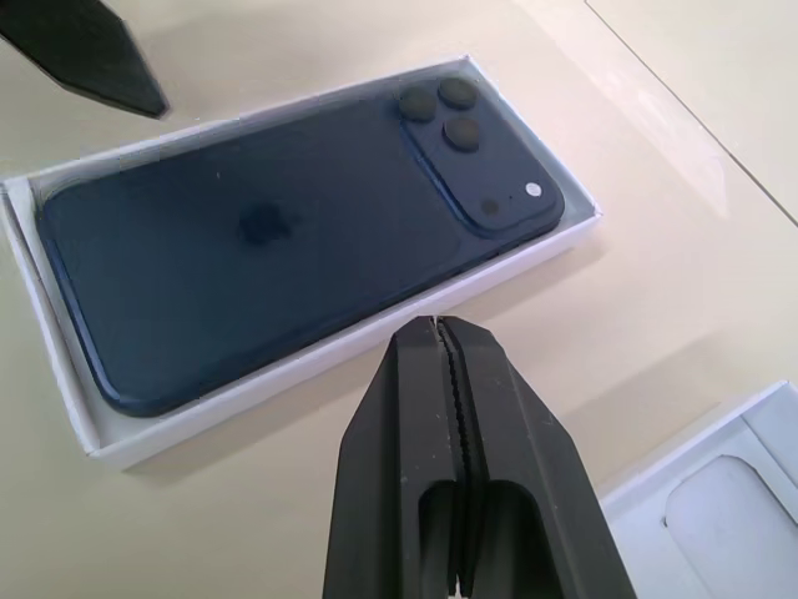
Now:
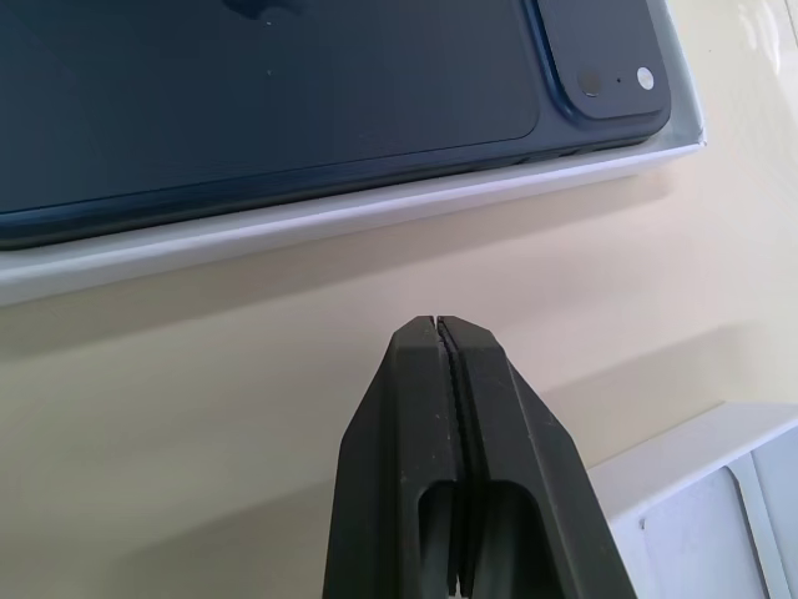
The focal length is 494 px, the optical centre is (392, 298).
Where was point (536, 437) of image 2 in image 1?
on the gripper
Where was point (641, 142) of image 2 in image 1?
[557, 227]
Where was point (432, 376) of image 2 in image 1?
on the gripper
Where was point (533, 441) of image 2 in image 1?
on the gripper
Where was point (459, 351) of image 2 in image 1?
on the gripper
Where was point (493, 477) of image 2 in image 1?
on the gripper
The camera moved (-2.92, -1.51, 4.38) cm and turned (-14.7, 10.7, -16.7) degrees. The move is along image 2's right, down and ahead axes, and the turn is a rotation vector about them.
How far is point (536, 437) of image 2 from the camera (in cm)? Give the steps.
In image 1: it moves with the camera, so can't triangulate
Depth ~ 6.6 cm
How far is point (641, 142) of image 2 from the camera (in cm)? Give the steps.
In image 1: (557, 227)
Lens distortion: small
With the camera's turn undone = (557, 227) rotated by (14.7, -10.7, 16.7) degrees = (499, 138)
Shift in x = 499 - 641 = -142 px
Pixels from centre = 499 - 392 = 107 px
Depth = (focal length * move right - pixels from centre * move ahead) / shift = (494 * (-2.92) - 107 * 4.38) / (-142) = (-1442.48 - 468.66) / (-142) = -1911.14 / (-142) = 13.5 cm
